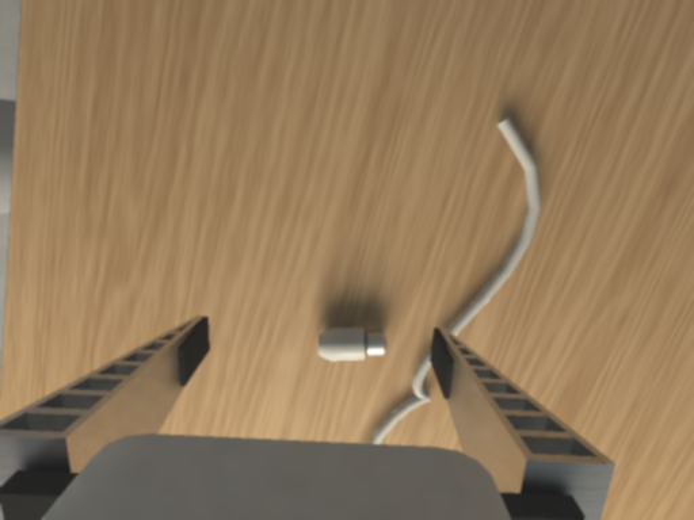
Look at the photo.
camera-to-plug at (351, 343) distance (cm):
24.9
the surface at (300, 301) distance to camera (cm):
26.3
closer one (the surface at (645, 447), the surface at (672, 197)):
surface at (672, 197)
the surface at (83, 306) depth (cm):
26.8
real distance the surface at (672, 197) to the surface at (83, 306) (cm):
36.4
